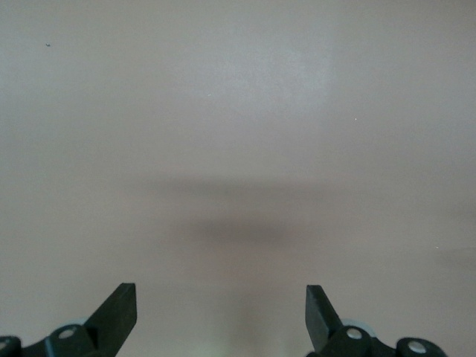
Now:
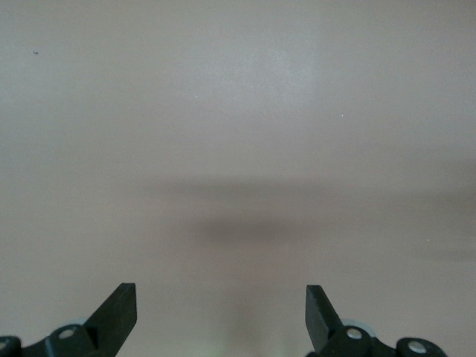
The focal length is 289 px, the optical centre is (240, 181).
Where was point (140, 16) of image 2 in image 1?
[155, 12]
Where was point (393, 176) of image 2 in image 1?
[404, 182]
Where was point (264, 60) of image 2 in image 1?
[279, 61]
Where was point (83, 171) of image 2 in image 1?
[91, 166]
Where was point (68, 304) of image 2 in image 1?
[70, 299]
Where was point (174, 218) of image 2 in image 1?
[181, 216]
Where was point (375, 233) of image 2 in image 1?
[383, 238]
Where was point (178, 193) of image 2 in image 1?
[187, 191]
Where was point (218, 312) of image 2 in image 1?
[221, 313]
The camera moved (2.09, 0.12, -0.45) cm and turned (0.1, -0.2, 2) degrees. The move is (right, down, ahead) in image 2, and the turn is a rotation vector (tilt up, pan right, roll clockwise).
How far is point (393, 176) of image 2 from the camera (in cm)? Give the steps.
Match in image 1: (404, 182)
Lens distortion: small
Corrected for the turn = (404, 182) rotated by (-0.1, 0.2, -2) degrees = (405, 177)
Disparity in x = 405 - 393 = 12 px
Pixels from centre = 405 - 240 = 165 px
Depth = (focal length · move right - pixels from centre · move ahead) / disparity = (289 · 2.09 - 165 · (-0.45)) / 12 = (604.01 - (-74.25)) / 12 = 678.26 / 12 = 56.5 cm
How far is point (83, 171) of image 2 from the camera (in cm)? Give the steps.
Match in image 1: (91, 166)
Lens distortion: small
Corrected for the turn = (91, 166) rotated by (-0.1, 0.2, -2) degrees = (92, 172)
Disparity in x = 92 - 83 = 9 px, too small to triangulate
Depth by eye ≈ 58.9 cm
